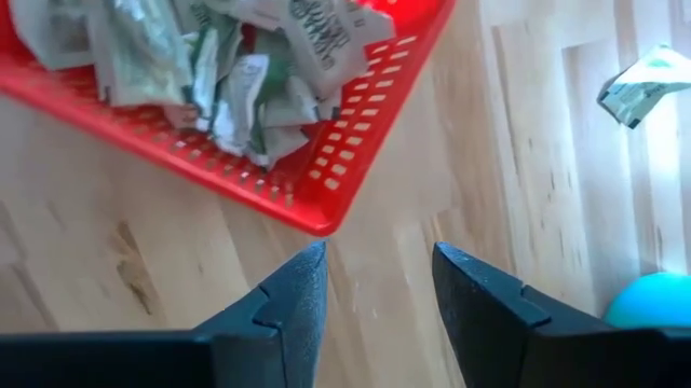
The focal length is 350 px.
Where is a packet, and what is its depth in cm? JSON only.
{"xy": [659, 75], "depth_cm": 23.6}
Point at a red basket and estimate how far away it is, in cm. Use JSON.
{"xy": [303, 193], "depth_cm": 16.7}
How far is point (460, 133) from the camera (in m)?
0.21
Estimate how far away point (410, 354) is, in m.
0.23
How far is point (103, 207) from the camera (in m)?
0.17
